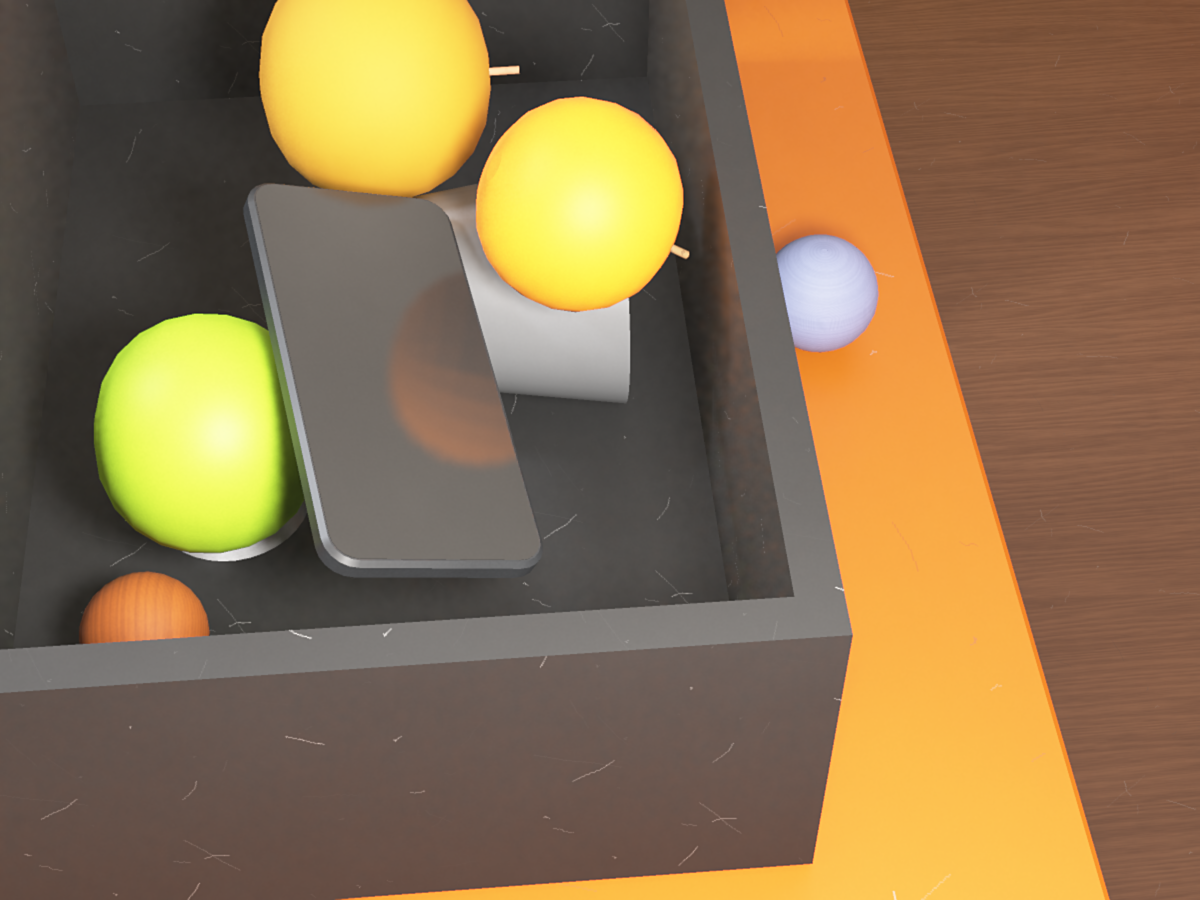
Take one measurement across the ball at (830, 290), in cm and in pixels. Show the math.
Physical span ≈ 4.1 cm
Edge pixels: (819, 234), (842, 346)
Span in the image = √((842 - 819)² + (346 - 234)²) = 114 px
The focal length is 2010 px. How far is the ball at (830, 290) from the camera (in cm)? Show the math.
Distance = focal length · physical span / span in the image = 2010 · 4.1 / 114 = 72.3 cm
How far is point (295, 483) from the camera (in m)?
0.621
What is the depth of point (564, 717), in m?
0.533
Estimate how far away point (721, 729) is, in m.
0.544
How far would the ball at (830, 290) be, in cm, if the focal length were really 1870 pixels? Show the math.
Distance = focal length · physical span / span in the image = 1870 · 4.1 / 114 = 67.3 cm
